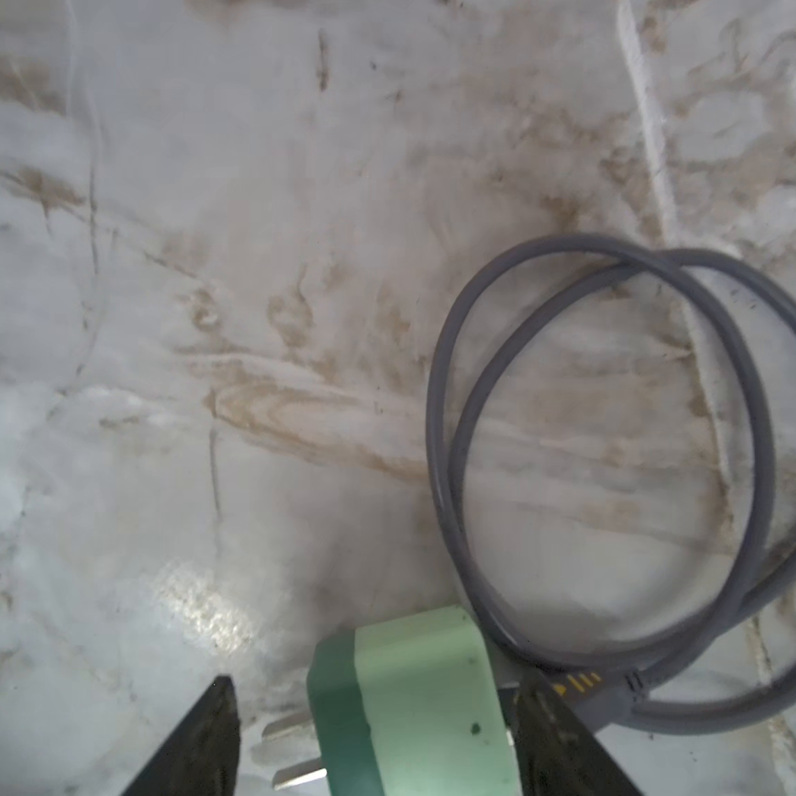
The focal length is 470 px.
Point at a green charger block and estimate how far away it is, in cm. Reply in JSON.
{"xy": [404, 699], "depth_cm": 10.6}
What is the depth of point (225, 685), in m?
0.095
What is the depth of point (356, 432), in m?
0.133
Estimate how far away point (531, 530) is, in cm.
13.5
